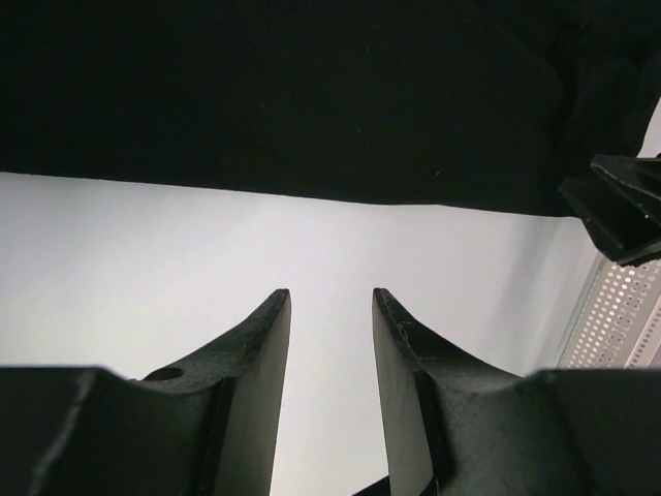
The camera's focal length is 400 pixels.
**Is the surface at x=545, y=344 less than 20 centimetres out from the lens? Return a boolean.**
False

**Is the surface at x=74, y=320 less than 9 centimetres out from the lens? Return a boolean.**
False

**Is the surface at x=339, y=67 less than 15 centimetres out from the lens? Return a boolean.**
False

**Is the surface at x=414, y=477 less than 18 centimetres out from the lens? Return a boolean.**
True

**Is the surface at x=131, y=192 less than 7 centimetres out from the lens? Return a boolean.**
False

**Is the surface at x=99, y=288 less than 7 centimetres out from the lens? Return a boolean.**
False

